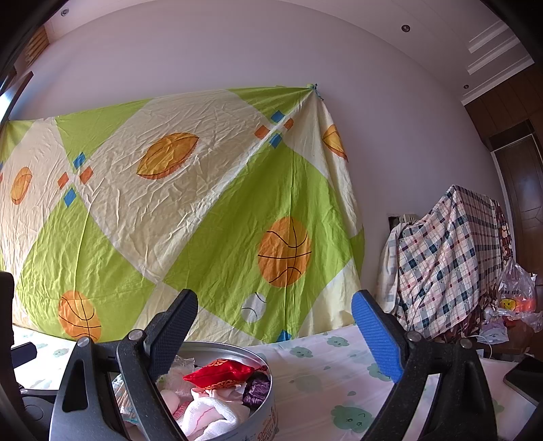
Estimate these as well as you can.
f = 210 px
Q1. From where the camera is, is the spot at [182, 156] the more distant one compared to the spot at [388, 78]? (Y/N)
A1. N

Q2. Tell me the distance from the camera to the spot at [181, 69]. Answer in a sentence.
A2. It's roughly 47.0 cm from the lens.

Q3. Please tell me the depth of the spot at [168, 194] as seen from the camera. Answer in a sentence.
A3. The spot at [168, 194] sits about 41.8 cm away.

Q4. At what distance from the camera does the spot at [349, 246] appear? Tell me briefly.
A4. Around 50.8 cm.

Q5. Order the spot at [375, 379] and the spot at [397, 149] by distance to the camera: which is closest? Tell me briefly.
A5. Should be the spot at [375, 379].

